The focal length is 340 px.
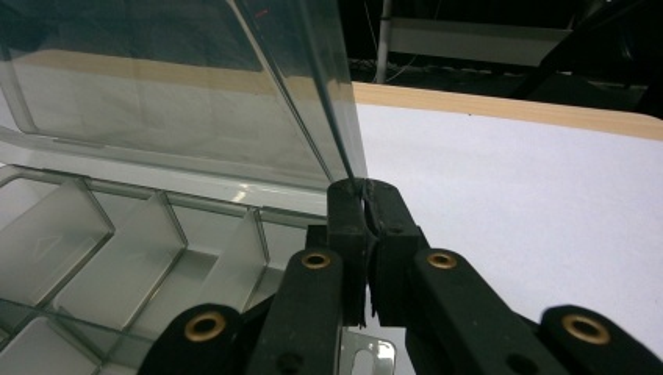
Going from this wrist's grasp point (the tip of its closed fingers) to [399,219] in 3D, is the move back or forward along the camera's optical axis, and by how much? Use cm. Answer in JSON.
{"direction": "back", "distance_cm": 2.9}

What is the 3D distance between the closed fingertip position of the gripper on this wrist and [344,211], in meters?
0.025

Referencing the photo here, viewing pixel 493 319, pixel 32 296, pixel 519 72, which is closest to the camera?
pixel 493 319

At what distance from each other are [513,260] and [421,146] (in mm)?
110

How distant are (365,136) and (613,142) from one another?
191 millimetres

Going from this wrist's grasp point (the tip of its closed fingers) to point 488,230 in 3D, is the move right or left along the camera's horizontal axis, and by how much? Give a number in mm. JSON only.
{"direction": "right", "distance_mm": 82}

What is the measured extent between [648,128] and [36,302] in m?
0.478

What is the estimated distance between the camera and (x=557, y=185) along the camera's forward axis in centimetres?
22.4

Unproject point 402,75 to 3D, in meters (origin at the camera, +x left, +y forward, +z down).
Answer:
(-0.398, 1.885, -0.617)

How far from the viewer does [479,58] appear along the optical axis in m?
1.438

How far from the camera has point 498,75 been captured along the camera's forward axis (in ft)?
6.097

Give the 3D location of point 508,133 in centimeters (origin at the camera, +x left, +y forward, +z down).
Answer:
(-14.1, 26.8, -4.2)

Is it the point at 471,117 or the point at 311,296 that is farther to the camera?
the point at 471,117

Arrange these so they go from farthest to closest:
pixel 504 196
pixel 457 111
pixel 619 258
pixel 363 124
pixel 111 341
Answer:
pixel 457 111 → pixel 363 124 → pixel 504 196 → pixel 619 258 → pixel 111 341

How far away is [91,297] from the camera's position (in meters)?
0.131

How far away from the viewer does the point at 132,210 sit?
17.5cm

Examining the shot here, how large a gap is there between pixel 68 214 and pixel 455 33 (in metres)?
1.523

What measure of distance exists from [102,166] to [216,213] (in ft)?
0.217

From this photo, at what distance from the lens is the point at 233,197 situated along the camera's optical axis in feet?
0.494

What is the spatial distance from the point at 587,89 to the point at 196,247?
985 millimetres

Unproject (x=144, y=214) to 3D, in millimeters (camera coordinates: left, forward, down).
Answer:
(82, 149, 12)

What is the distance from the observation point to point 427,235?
0.193 metres

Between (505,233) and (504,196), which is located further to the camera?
(504,196)

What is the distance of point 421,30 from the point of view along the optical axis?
1409 millimetres

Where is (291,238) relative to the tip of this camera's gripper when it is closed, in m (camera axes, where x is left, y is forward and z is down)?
(0.026, 0.040, 0.017)

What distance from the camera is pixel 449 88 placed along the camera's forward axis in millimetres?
1758

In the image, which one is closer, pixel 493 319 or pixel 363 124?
pixel 493 319
